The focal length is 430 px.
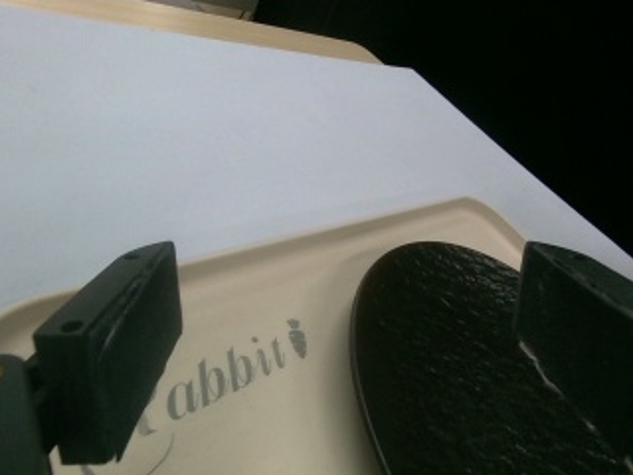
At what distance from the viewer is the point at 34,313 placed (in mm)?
140

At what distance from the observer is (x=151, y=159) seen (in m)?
0.235

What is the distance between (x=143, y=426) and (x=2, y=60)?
8.64 inches

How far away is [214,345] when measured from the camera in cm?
17.2

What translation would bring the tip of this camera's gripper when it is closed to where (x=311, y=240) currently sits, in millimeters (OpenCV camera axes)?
(-10, -5, 125)

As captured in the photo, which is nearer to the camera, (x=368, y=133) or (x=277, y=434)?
(x=277, y=434)

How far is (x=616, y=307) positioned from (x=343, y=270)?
0.175 meters

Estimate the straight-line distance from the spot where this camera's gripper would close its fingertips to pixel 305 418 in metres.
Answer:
0.088

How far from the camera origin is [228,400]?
16.0 cm

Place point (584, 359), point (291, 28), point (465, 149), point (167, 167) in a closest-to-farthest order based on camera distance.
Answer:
1. point (584, 359)
2. point (167, 167)
3. point (465, 149)
4. point (291, 28)

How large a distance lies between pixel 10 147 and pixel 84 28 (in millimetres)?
145

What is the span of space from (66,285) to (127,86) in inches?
6.33

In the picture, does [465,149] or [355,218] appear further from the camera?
[465,149]

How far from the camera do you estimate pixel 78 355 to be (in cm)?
6.0

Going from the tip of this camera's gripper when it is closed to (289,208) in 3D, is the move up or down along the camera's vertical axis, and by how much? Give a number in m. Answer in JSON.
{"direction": "up", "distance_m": 0.024}

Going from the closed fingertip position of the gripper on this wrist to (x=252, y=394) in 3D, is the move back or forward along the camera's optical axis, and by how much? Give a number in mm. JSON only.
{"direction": "forward", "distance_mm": 53}

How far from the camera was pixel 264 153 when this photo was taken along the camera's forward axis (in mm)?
292

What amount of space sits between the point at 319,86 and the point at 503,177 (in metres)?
0.236

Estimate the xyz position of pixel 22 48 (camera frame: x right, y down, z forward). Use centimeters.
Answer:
(-17.4, -11.2, 24.6)

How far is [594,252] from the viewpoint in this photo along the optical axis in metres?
0.463

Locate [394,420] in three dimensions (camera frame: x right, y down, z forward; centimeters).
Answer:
(3.0, 7.0, 16.4)

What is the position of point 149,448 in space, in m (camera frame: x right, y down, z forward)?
(-0.054, 0.068, 0.136)

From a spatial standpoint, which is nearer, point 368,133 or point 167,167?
point 167,167

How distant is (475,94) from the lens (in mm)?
1087

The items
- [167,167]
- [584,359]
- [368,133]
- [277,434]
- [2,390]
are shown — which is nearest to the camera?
[2,390]

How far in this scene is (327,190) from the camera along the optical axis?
298 mm

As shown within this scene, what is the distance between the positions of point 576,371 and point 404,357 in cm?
11.4
